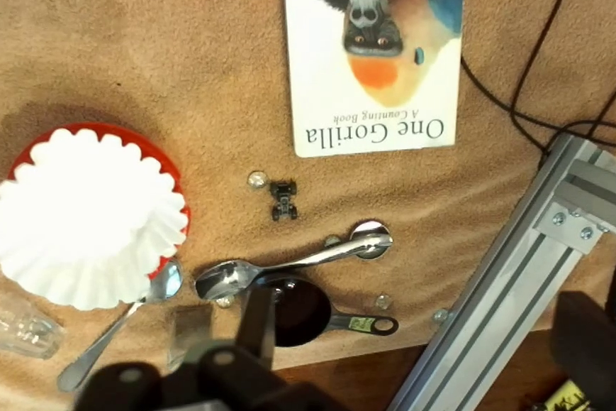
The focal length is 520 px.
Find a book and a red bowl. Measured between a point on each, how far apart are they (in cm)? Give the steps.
Book: at (373, 43), depth ≈ 46.7 cm
Red bowl: at (102, 128), depth ≈ 43.3 cm
Gap in the image plane ≈ 24.5 cm
Depth gap = 46.7 − 43.3 = 3.4 cm
Total distance = √(gap in the image plane² + depth gap²) = √(24.5² + 3.4²) = 24.7 cm
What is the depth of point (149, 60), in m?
0.449
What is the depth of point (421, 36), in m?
0.471
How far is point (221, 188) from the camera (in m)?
0.503
